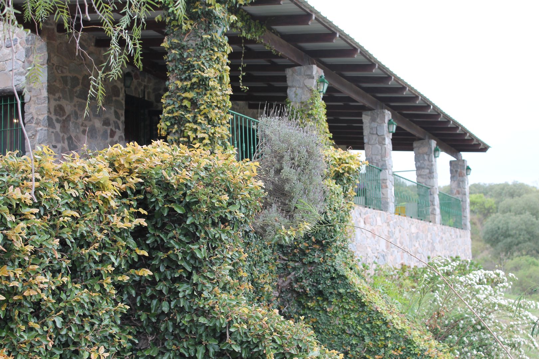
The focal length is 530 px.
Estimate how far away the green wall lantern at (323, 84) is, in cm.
853.1
